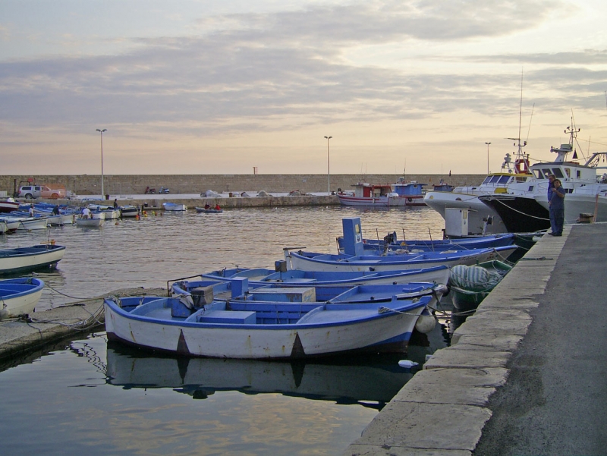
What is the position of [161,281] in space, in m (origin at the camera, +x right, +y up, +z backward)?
(-4.67, -1.77, -19.95)

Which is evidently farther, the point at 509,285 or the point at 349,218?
the point at 349,218

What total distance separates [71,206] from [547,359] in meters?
56.3

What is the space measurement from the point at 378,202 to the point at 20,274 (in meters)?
52.6

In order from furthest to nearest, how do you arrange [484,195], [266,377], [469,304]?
[484,195] → [469,304] → [266,377]

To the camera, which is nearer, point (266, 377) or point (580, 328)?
point (580, 328)

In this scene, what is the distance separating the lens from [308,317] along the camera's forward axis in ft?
34.4

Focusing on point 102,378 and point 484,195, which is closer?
point 102,378

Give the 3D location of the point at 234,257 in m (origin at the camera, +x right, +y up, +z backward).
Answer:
(-2.99, -1.29, -26.42)

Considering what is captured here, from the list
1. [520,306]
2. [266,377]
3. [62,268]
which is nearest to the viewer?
[520,306]

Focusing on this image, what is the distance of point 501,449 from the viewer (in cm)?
382

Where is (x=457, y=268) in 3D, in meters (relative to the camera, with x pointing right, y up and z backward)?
(3.31, -0.88, -13.09)

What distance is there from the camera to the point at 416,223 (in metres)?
48.2

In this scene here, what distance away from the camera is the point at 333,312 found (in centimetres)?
1090

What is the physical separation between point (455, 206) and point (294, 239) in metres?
8.90

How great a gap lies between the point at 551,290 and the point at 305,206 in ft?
201

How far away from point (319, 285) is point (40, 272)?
13081 mm

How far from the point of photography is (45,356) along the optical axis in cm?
1102

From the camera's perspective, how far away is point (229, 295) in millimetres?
12555

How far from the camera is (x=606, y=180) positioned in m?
31.5

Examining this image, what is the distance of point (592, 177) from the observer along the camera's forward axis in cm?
3159

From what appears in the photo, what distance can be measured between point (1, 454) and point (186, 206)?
56.1m

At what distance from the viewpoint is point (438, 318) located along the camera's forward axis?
45.3 ft
